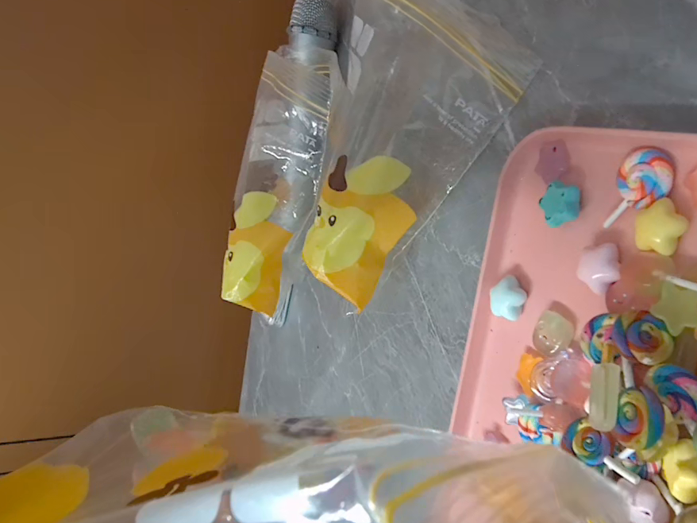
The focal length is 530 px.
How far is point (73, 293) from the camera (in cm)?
59.1
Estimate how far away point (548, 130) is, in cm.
29.2
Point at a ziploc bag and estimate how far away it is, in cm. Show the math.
Position in the image: (439, 71)
Opposite edges: (304, 259), (458, 2)
Size in the image = sqrt((458 - 304)^2 + (259 - 2)^2) = 300 px
Real size ≈ 19.4 cm
Distance from the camera = focal length * real size / size in the image = 530 * 19.4 / 300 = 34.3 cm
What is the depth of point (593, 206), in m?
0.277
